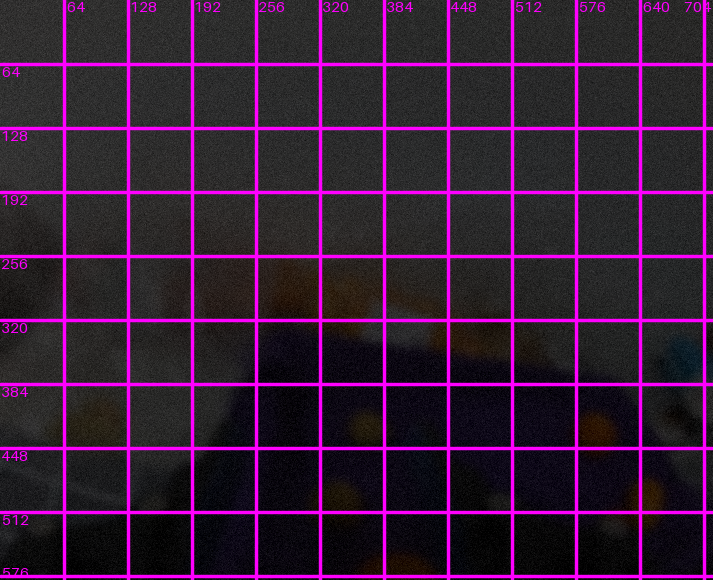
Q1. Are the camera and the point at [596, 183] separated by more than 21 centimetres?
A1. Yes.

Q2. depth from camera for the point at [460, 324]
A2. 36.1 centimetres.

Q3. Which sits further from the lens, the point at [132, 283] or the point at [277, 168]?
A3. The point at [277, 168].

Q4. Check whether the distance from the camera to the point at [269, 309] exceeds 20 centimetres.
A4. Yes.

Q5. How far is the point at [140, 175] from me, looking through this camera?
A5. 37.3 centimetres.

